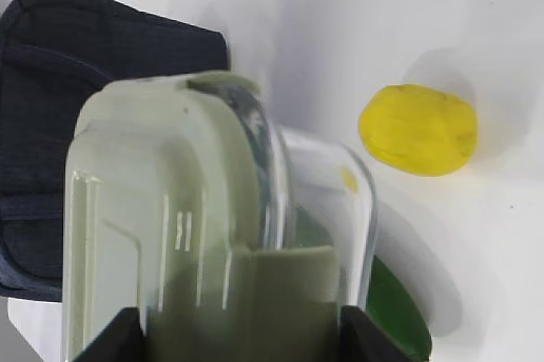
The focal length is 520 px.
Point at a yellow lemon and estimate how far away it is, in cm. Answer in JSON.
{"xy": [416, 128], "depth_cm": 27.0}
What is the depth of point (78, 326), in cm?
16.0
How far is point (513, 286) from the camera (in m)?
0.269
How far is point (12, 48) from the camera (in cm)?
34.8
